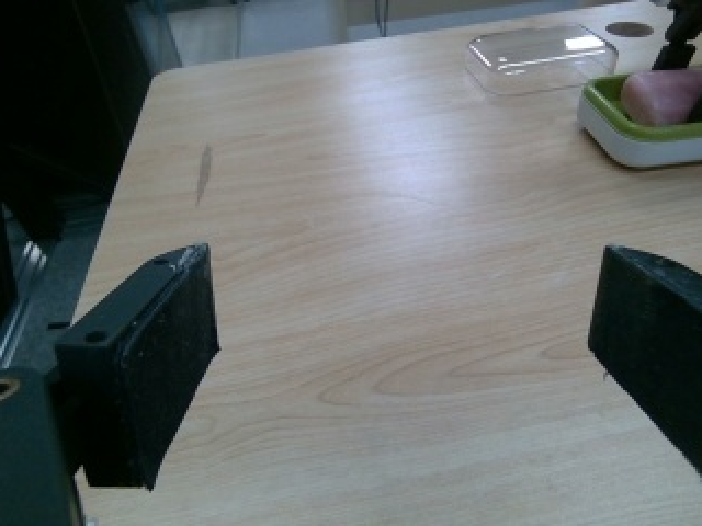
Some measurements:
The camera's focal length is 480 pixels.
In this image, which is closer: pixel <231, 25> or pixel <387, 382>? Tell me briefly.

Pixel <387, 382>, it seems.

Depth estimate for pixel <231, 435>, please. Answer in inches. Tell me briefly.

Around 9.2 in.

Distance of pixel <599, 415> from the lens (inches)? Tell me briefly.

Roughly 8.7 in from the viewpoint.

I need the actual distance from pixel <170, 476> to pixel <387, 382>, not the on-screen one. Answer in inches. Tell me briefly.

approx 4.4 in

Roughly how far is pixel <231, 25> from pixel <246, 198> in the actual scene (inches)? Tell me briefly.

Straight line: 110.1 in.

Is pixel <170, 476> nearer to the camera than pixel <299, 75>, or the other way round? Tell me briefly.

That's pixel <170, 476>.

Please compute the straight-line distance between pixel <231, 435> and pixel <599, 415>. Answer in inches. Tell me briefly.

approx 6.9 in

